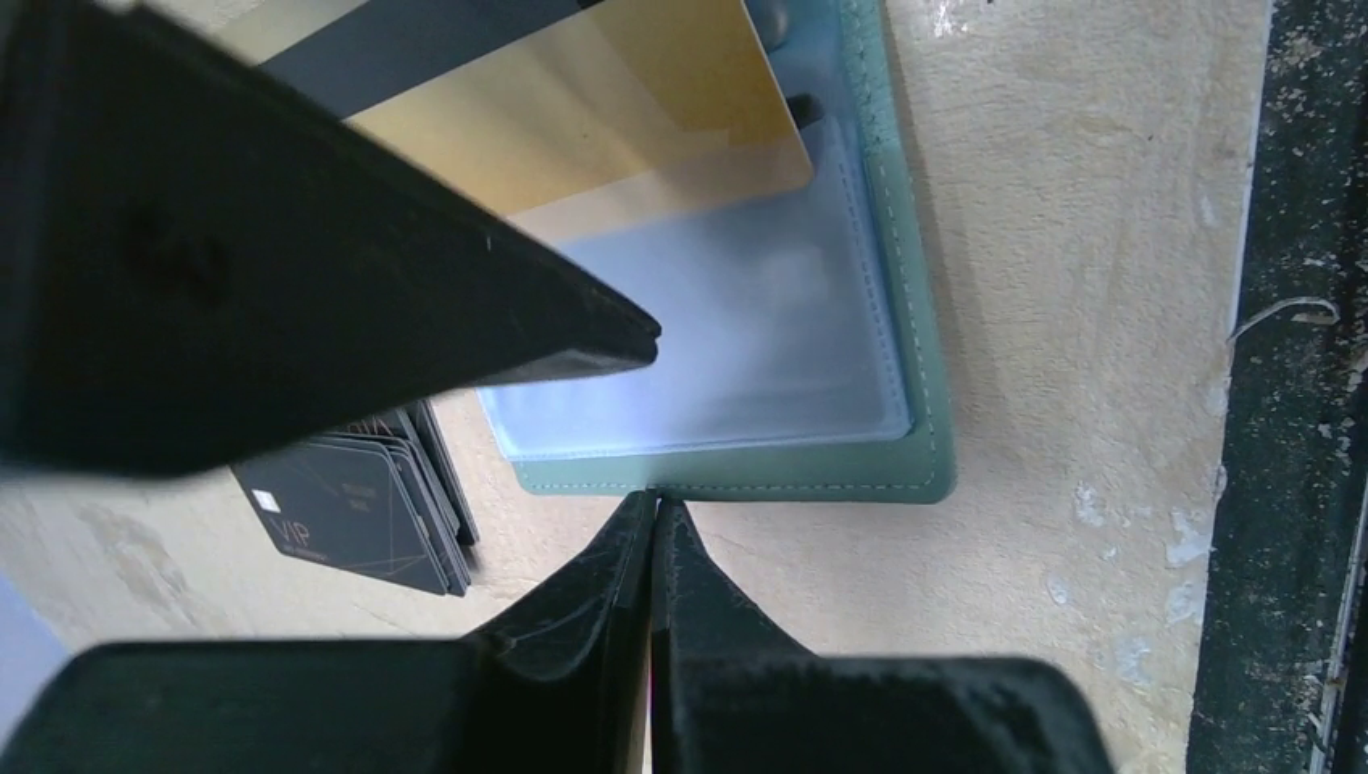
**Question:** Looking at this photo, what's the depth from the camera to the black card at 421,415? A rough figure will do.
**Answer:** Looks like 19cm.

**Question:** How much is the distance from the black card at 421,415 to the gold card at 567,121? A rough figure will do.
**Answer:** Around 11cm.

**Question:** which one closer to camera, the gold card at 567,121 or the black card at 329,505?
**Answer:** The gold card is the nearer one.

